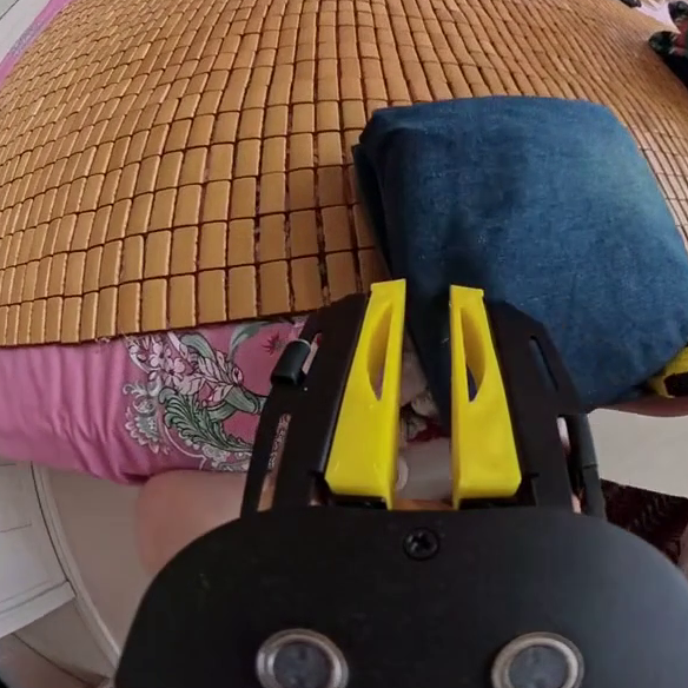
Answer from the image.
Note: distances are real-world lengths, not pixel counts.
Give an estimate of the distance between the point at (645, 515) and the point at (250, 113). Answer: 61 centimetres
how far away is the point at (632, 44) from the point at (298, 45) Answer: 66 centimetres
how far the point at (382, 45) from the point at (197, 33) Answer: 25 centimetres
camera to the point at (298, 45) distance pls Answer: 27 centimetres
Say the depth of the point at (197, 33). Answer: 29 centimetres
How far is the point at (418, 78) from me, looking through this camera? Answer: 26 centimetres
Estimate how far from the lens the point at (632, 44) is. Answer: 29 centimetres
